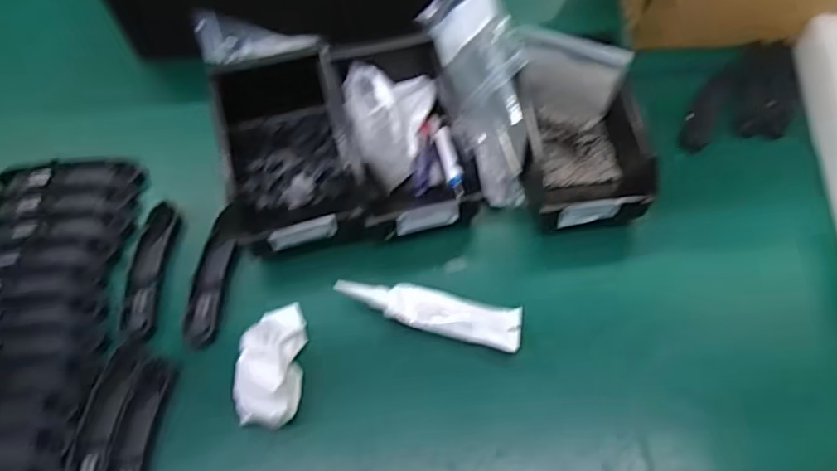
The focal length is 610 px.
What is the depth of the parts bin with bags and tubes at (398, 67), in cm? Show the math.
Endpoints: (388, 39), (425, 231)
True size ~ 17.8 cm
Size in pixels = sqrt((425 - 388)**2 + (231 - 39)**2) = 196 px
Distance from the camera = focal length * true size / size in pixels = 610 * 17.8 / 196 = 55.4 cm
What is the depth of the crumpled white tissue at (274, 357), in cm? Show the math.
Endpoints: (289, 304), (274, 428)
True size ~ 9.6 cm
Size in pixels = sqrt((289 - 274)**2 + (428 - 304)**2) = 125 px
Distance from the camera = focal length * true size / size in pixels = 610 * 9.6 / 125 = 46.8 cm
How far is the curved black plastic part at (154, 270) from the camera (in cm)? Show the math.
Endpoints: (167, 201), (131, 341)
True size ~ 12.1 cm
Size in pixels = sqrt((167 - 131)**2 + (341 - 201)**2) = 145 px
Distance from the camera = focal length * true size / size in pixels = 610 * 12.1 / 145 = 50.9 cm
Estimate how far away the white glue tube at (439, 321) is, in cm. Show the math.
Endpoints: (334, 290), (522, 330)
True size ~ 15.8 cm
Size in pixels = sqrt((522 - 334)**2 + (330 - 290)**2) = 192 px
Distance from the camera = focal length * true size / size in pixels = 610 * 15.8 / 192 = 50.2 cm
